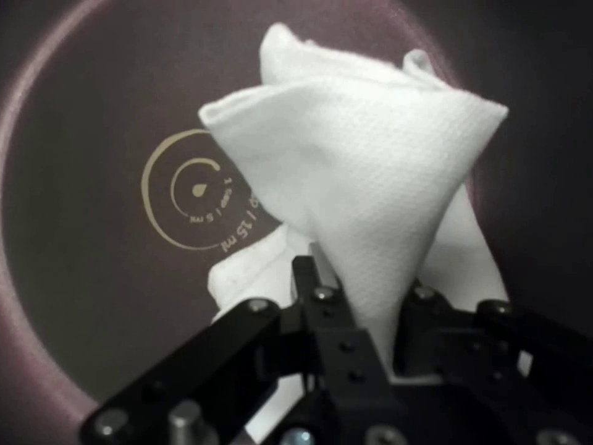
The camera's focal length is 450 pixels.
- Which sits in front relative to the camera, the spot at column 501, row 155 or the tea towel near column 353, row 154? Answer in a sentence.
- Of the spot at column 501, row 155 and the tea towel near column 353, row 154, the one in front from the camera's view is the tea towel near column 353, row 154.
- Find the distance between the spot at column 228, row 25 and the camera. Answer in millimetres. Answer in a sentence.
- Looking through the camera, the spot at column 228, row 25 is about 214 mm away.
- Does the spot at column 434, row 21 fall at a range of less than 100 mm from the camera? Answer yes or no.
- no
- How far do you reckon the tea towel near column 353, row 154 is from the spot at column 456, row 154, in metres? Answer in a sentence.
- From the tea towel near column 353, row 154 to the spot at column 456, row 154 it is 0.026 m.
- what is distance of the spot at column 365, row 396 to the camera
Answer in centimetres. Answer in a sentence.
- Looking through the camera, the spot at column 365, row 396 is about 8.5 cm away.
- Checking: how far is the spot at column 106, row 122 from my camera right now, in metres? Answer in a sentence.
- The camera is separated from the spot at column 106, row 122 by 0.220 m.
